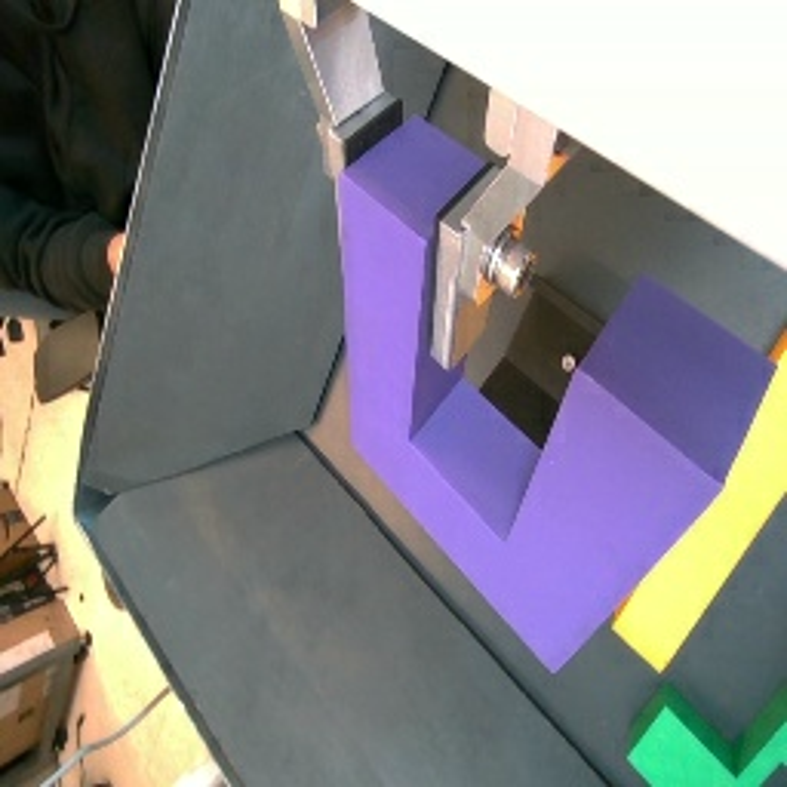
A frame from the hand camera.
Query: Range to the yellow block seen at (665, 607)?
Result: Its depth is about 12.9 inches.
